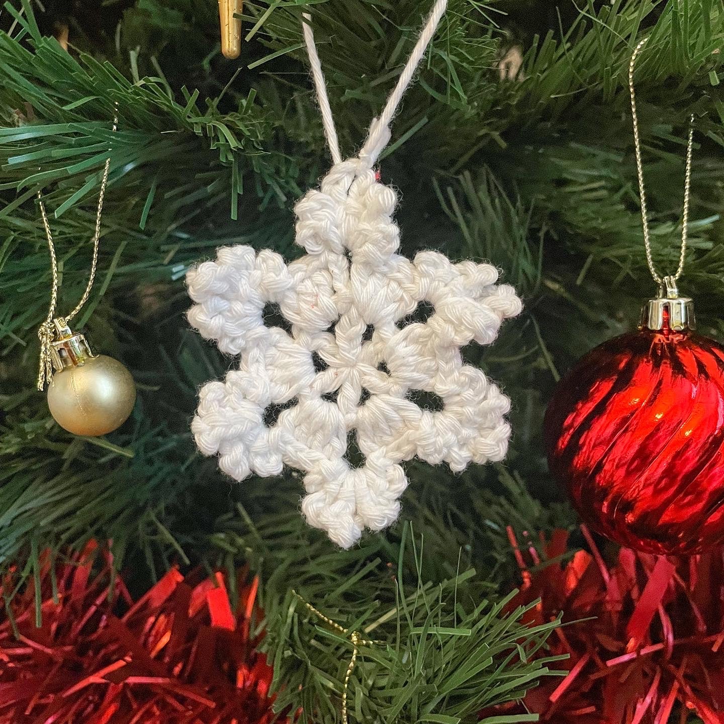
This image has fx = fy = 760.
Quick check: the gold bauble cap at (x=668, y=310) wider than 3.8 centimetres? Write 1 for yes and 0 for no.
0
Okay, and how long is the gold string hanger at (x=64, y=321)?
8.7 centimetres
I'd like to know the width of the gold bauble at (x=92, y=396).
2.6 centimetres
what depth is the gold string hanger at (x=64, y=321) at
22.1 centimetres
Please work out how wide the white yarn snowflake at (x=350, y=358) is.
9.3 centimetres
